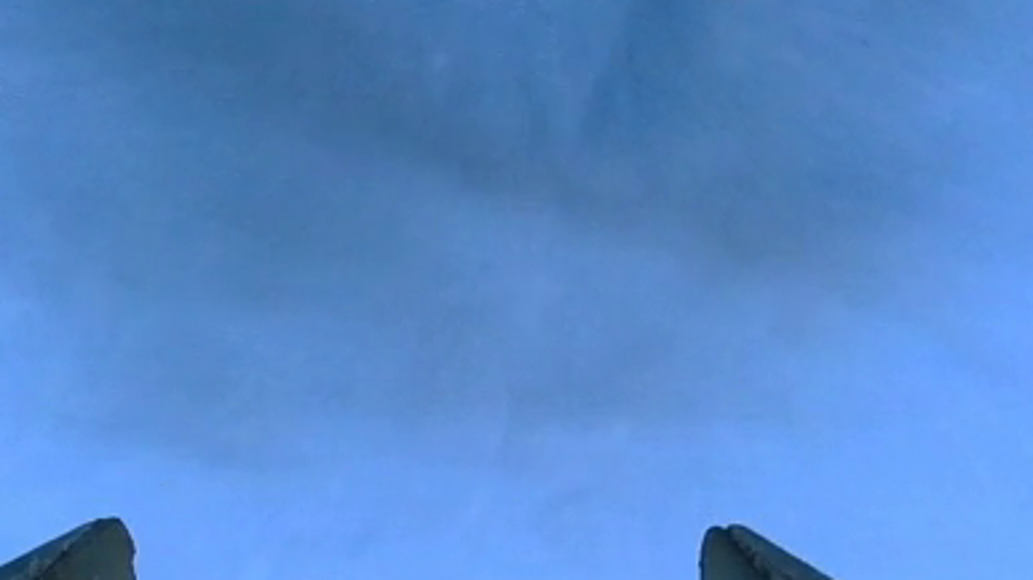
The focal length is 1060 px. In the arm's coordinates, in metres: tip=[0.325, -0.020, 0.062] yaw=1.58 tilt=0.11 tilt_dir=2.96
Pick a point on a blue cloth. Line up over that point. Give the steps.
Blue cloth: at (421, 191)
Going straight down, the gripper lands at: (424, 343)
Gap right in the image ≈ 0.000 m
Gap up in the image ≈ 0.031 m
Image right, in the arm's axes = (cos(yaw), sin(yaw)) = (cos(1.58), sin(1.58)) = (-0.009, 1.000)
Image up, in the arm's axes = (-sin(yaw), cos(yaw)) = (-1.000, -0.009)
Move = gap right × image right + gap up × image up = 0.000 × (-0.009, 1.000) + 0.031 × (-1.000, -0.009) = (-0.031, 0.000) m
New position = tip + move = (0.325, -0.020) + (-0.031, 0.000) = (0.294, -0.020) m
Length of the move = √((-0.031)² + 0.000²) = 0.031 m
Lined up before the move (within 0.02 m)? 0.031 ≥ 0.02, so no
